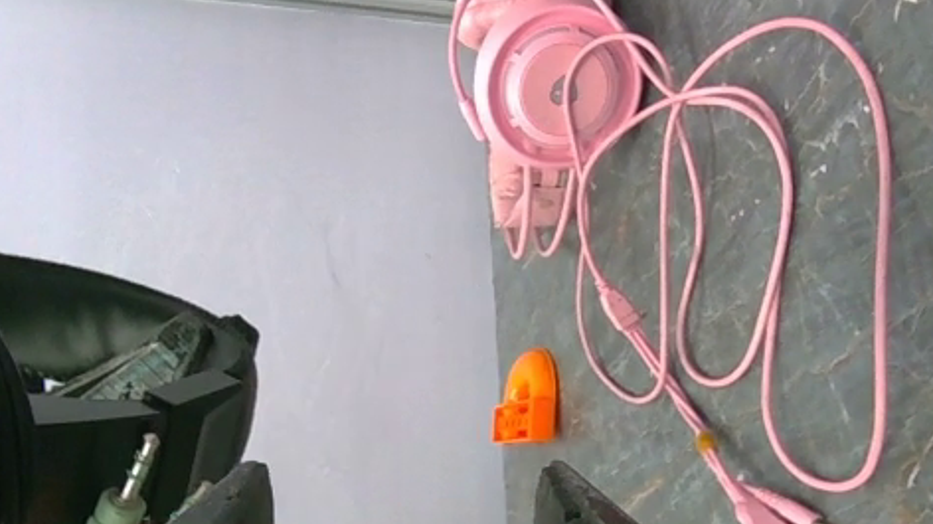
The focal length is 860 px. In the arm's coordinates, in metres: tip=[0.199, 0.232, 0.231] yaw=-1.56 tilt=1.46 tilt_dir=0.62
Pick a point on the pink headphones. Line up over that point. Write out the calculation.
Pink headphones: pixel (530, 14)
Spot straight below the gripper: (403, 478)
Gap right in the image ≈ -0.314 m, after correcting for the viewing angle (in raw pixels, the point is right of the landing spot)
Gap up in the image ≈ 0.253 m
Image right, in the arm's axes = (cos(yaw), sin(yaw)) = (cos(-1.56), sin(-1.56)) = (0.011, -1.000)
Image up, in the arm's axes = (-sin(yaw), cos(yaw)) = (1.000, 0.011)
Move = gap right · image right + gap up · image up = -0.314 · (0.011, -1.000) + 0.253 · (1.000, 0.011) = (0.250, 0.317) m
Target = tip + move = (0.199, 0.232) + (0.250, 0.317) = (0.449, 0.549) m
Distance to move = √(0.250² + 0.317²) = 0.404 m
Lined up already (within 0.02 m)? 0.404 ≥ 0.02, so no
